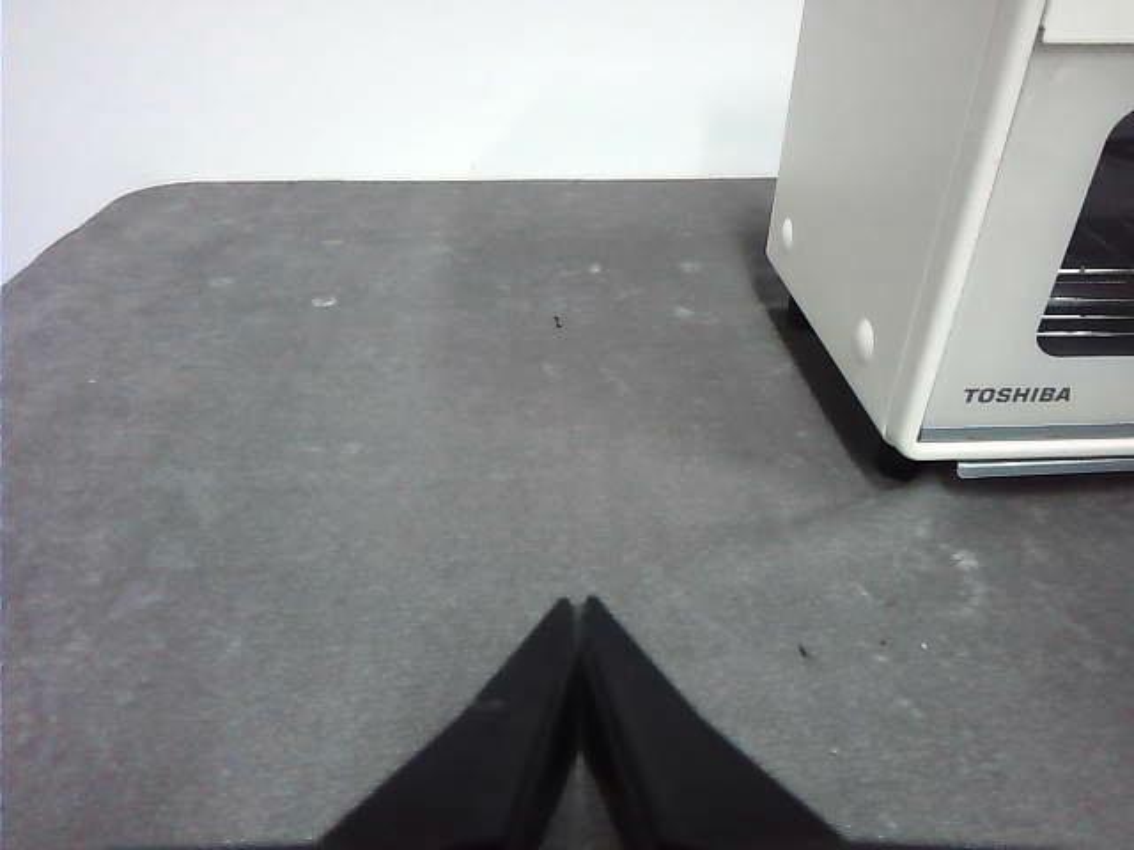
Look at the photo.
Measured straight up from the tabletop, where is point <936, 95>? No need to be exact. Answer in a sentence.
It's 6 inches up.

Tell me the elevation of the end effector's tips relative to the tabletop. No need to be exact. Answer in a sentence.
I'd estimate 5 inches.

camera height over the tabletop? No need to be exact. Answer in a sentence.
It's 8 inches up.

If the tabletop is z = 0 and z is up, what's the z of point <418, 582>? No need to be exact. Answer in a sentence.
It's 0 inches up.

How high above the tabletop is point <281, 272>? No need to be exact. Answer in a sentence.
Its height is 0 inches.

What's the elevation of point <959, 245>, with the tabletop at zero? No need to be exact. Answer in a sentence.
It's 4 inches up.

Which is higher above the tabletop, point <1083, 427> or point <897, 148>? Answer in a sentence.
Point <897, 148> is higher.

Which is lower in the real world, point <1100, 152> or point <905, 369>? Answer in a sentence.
Point <905, 369> is lower.

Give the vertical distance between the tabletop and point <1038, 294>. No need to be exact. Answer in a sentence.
Its height is 4 inches.

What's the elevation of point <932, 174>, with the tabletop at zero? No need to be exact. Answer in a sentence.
Its height is 5 inches.

